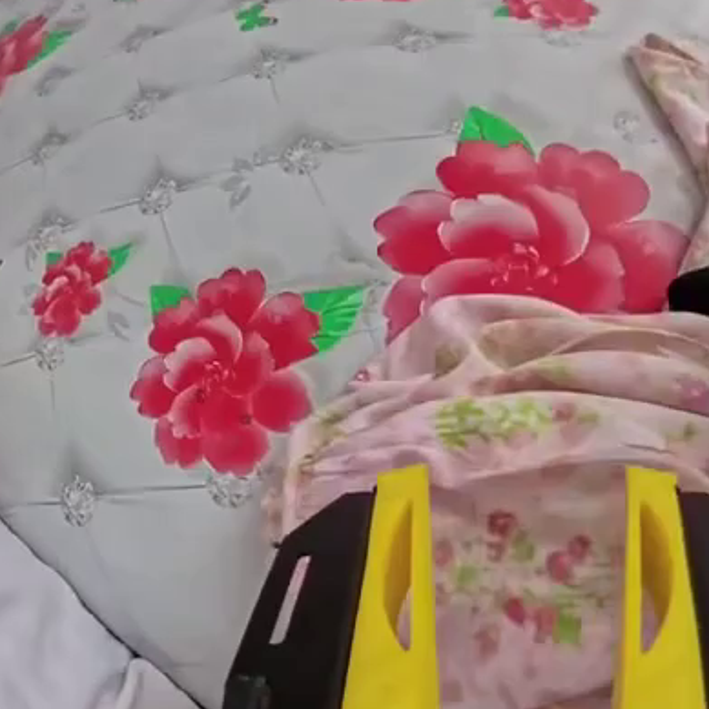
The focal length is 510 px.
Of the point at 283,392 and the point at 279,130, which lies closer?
the point at 283,392

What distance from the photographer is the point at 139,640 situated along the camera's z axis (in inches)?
14.09

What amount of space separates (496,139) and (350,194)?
0.13 meters

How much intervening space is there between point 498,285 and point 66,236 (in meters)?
0.43

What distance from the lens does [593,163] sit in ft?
1.27

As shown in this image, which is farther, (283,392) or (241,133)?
(241,133)

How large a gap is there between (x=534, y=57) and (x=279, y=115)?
24.1 centimetres

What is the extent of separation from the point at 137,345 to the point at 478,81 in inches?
14.62

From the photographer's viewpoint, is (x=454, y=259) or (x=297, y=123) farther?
(x=297, y=123)

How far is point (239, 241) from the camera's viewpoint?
43.5 cm

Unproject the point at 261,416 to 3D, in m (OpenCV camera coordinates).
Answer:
(-0.068, 0.043, 0.376)

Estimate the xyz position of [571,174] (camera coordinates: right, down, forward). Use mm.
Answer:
(166, -155, 388)

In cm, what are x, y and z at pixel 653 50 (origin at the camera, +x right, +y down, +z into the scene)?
(25.3, -30.9, 39.9)

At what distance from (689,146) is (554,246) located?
0.16m

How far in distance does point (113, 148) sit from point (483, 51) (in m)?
0.38

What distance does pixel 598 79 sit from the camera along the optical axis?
1.381 feet

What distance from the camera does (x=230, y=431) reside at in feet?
1.25

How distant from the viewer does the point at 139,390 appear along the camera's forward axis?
41.3 centimetres

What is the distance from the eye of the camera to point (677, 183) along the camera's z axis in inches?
14.43

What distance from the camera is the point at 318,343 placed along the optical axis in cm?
38.4

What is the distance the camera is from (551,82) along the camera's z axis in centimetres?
42.8
